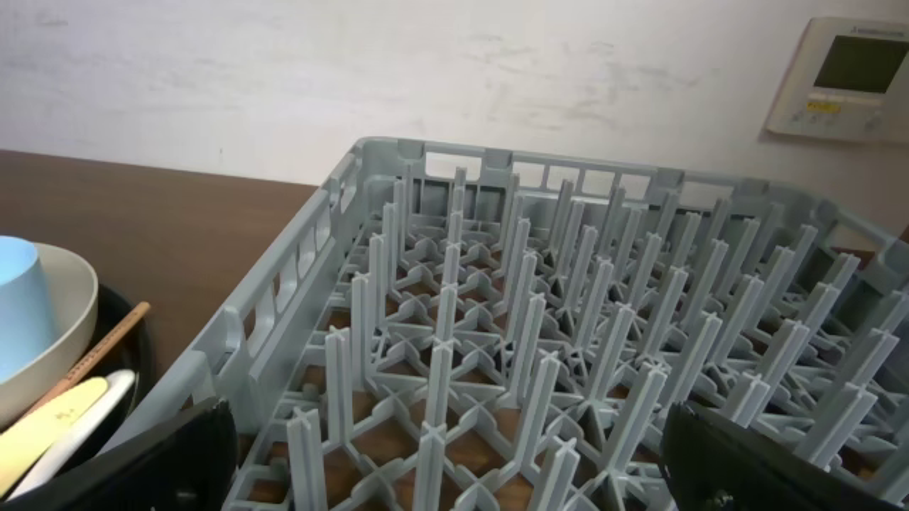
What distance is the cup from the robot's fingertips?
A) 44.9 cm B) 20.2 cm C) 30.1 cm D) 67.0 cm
C) 30.1 cm
